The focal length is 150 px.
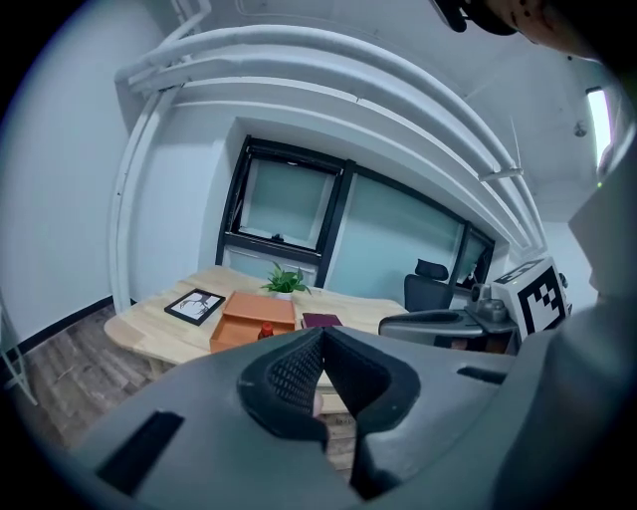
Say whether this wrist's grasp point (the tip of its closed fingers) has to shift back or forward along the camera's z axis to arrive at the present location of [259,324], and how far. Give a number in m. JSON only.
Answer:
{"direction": "forward", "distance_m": 0.349}

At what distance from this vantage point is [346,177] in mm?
1180

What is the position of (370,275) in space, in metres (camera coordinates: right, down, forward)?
(0.510, 0.211, 1.454)

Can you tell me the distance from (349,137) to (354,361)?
4.005 ft

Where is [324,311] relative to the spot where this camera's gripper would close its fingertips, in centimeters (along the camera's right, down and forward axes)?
(1.9, 23.5, 62.4)

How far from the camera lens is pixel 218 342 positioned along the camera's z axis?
0.30 meters

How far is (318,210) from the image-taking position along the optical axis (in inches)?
54.82

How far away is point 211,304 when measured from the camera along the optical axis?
0.50 metres

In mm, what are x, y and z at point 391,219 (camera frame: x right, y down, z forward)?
(708, -342, 1380)

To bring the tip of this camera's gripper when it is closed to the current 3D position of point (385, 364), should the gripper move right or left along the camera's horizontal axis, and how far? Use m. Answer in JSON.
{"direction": "right", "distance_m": 0.020}

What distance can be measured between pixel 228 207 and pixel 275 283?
90.1 centimetres

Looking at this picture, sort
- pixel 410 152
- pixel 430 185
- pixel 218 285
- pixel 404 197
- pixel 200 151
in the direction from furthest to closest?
pixel 404 197
pixel 430 185
pixel 410 152
pixel 200 151
pixel 218 285

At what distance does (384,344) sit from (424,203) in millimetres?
1810

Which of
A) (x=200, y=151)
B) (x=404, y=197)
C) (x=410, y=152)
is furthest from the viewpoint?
(x=404, y=197)

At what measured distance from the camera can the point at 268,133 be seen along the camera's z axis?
0.99 m

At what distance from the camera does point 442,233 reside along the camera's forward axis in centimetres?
148.6

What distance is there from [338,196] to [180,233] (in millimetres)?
1253

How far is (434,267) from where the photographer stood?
3.941 feet

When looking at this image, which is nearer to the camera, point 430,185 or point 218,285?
point 218,285

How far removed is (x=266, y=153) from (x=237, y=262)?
98.2 centimetres

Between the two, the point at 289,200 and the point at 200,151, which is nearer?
the point at 200,151

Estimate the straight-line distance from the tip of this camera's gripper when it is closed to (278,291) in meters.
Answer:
0.54

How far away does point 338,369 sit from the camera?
0.270 feet

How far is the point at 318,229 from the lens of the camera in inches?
56.53

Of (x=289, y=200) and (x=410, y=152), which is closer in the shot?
(x=410, y=152)

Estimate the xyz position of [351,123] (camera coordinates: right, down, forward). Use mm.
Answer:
(234, -957, 880)

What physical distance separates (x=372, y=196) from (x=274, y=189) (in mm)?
921
